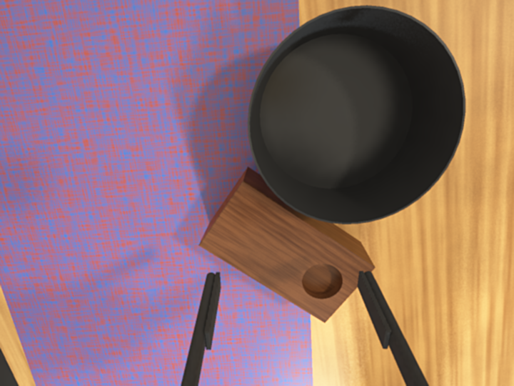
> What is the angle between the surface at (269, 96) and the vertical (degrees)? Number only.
90
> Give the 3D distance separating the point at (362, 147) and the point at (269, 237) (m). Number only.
0.085
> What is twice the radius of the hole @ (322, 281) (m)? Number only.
0.026
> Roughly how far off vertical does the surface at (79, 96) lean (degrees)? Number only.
90
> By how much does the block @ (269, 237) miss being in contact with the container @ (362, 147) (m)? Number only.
0.008
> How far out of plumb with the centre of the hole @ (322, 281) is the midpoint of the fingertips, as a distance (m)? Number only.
0.034
